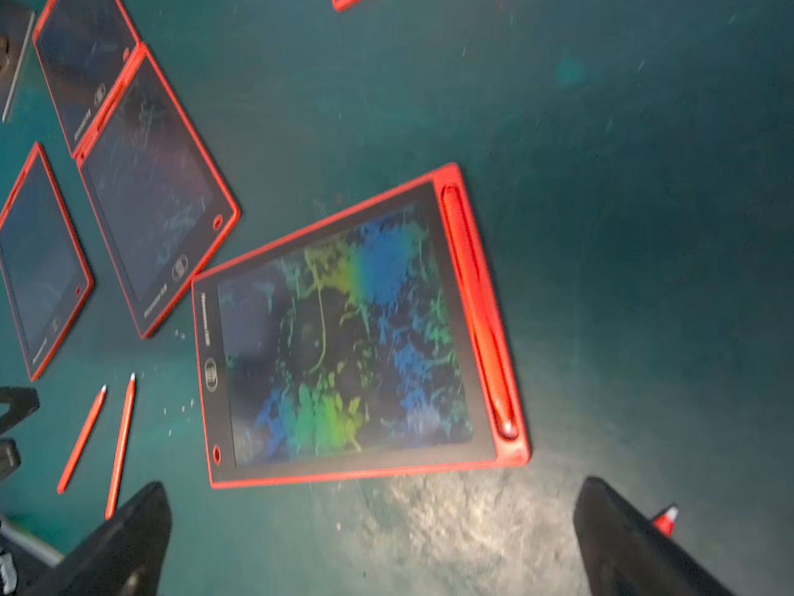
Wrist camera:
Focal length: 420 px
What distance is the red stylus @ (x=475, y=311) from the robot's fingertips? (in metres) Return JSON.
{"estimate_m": 0.139}
